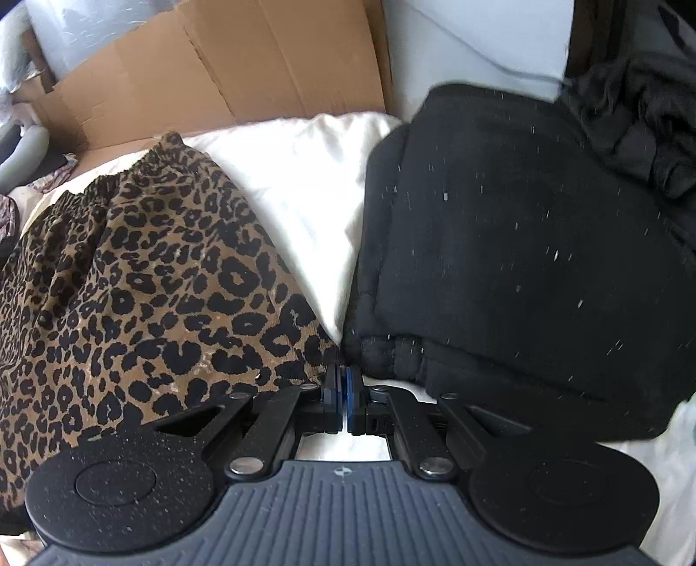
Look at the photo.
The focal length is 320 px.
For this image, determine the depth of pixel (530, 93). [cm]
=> roughly 25 cm
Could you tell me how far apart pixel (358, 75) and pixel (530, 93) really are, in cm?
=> roughly 19 cm
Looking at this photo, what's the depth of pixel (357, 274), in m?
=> roughly 0.20 m
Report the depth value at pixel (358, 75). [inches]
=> roughly 11 in
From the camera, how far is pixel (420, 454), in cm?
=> roughly 6 cm
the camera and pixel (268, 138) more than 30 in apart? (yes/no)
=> no
